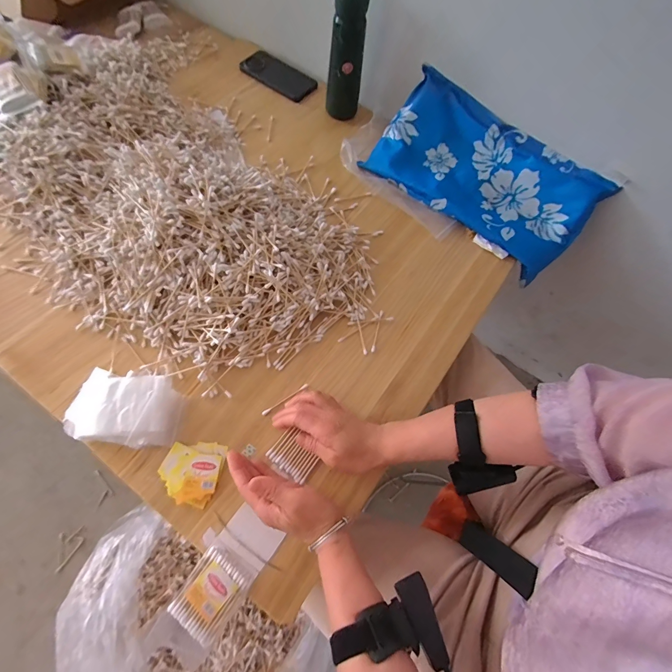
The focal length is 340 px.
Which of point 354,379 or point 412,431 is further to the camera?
point 354,379

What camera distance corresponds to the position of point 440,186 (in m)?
0.55

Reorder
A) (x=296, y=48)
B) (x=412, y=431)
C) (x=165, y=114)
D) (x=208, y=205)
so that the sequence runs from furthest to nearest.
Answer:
(x=296, y=48) → (x=165, y=114) → (x=208, y=205) → (x=412, y=431)

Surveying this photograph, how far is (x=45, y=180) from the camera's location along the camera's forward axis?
0.49m

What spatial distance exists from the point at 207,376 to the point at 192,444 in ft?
0.28

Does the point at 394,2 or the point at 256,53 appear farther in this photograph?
the point at 256,53

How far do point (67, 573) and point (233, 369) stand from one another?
0.72 metres

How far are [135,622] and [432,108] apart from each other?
1.01m

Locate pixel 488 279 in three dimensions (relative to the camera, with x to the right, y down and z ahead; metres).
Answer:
(0.235, -0.088, 0.519)

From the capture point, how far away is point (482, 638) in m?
0.34

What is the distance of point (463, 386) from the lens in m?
0.48

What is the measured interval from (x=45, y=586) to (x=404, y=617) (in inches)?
33.66

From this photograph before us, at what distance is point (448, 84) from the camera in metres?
0.52

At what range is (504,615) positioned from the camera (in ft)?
1.09

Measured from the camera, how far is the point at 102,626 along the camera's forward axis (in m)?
0.56

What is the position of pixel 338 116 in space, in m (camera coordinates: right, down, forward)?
(0.005, -0.413, 0.631)

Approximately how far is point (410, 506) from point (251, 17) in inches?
43.77

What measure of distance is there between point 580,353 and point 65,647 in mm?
1165

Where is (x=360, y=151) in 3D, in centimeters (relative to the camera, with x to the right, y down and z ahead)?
(4.4, -33.3, 60.4)

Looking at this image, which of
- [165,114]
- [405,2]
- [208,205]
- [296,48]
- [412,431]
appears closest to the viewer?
[412,431]

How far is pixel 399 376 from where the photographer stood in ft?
1.52

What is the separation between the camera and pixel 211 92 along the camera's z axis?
635mm

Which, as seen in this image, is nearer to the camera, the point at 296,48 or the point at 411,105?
the point at 411,105
